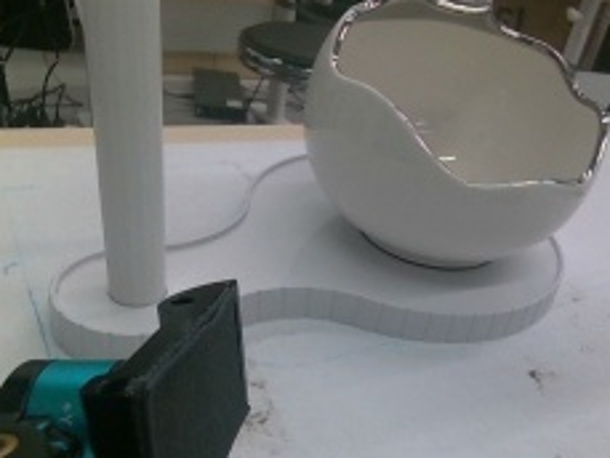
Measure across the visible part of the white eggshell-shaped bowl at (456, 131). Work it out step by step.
Physical size ~ 12.3 cm
Edges: (325, 40), (561, 222)
Size in pixels = sqrt((561 - 325)**2 + (222 - 40)**2) = 298 px
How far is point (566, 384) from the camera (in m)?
0.25
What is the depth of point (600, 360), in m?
0.27
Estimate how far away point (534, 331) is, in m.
0.27
